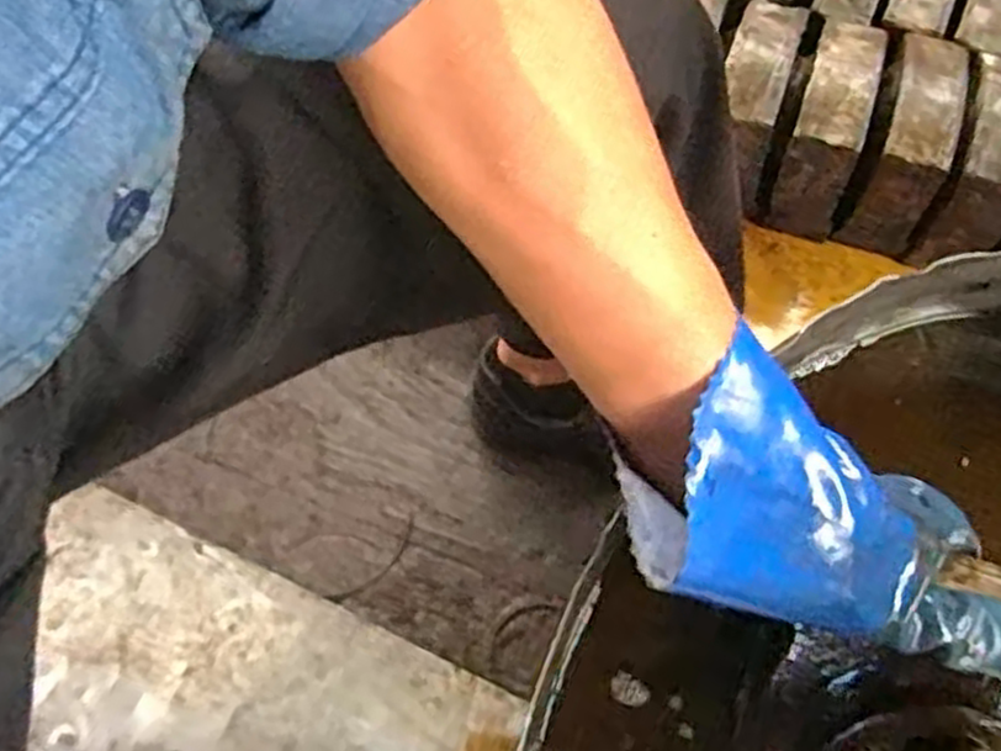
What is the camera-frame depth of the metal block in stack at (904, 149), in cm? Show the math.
Edges: (946, 41), (873, 251)
Physical size across the line of sight: about 22.1 cm
Apparent size = sqrt((946 - 873)^2 + (251 - 41)^2) = 222 px
Focal length: about 900 px
Distance from the camera = focal length * physical size / apparent size = 900 * 22.1 / 222 = 89.6 cm
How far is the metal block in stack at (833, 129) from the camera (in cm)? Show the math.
Edges: (862, 25), (795, 234)
Physical size across the line of sight: about 22.3 cm
Apparent size = sqrt((862 - 795)^2 + (234 - 25)^2) = 219 px
Distance from the camera = focal length * physical size / apparent size = 900 * 22.3 / 219 = 91.6 cm
